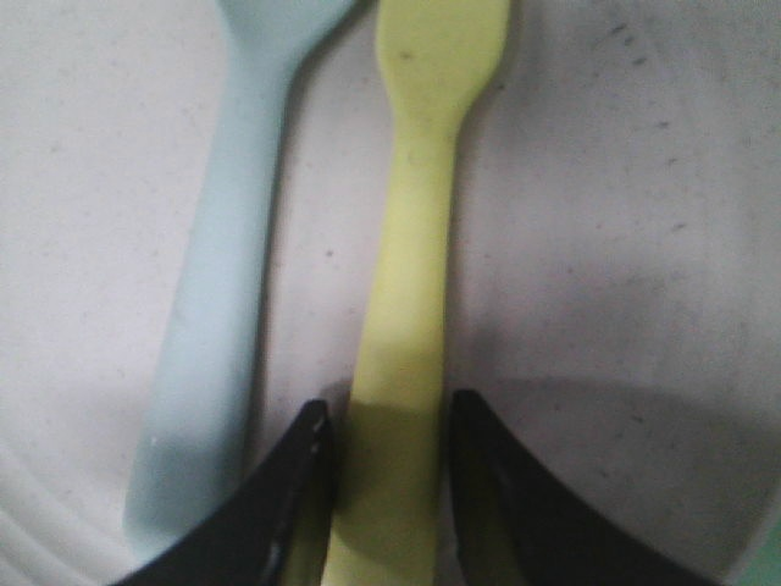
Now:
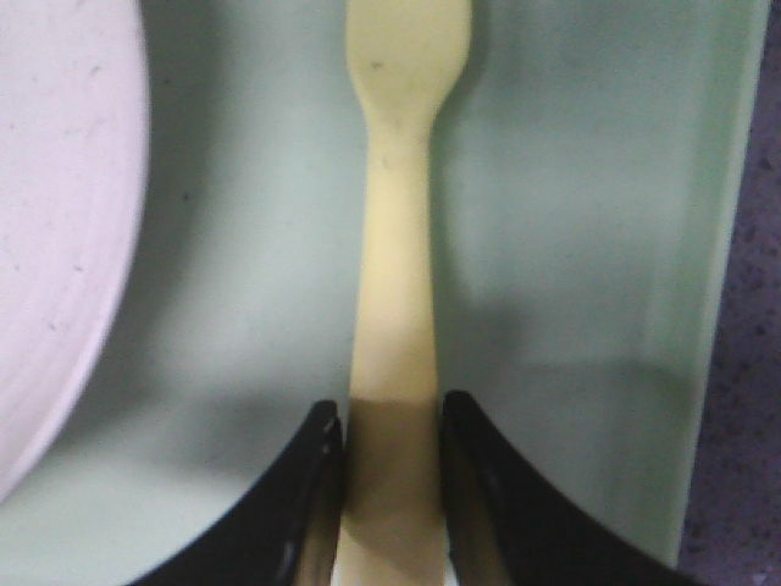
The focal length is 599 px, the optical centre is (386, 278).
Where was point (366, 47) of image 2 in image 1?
moved
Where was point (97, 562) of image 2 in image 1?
out of view
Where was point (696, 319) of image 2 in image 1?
out of view
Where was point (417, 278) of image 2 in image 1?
moved
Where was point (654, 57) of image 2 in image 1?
out of view
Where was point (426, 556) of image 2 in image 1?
moved
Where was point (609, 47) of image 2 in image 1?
out of view
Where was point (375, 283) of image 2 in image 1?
moved
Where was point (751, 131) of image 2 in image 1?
out of view
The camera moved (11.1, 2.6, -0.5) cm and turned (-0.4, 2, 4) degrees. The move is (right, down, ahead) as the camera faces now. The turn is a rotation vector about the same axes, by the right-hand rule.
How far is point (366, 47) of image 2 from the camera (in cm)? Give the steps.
In image 1: it moved, so can't triangulate
Estimated depth: about 11.4 cm
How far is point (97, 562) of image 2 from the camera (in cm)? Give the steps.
In image 1: out of view, so can't triangulate
Estimated depth: about 13.5 cm
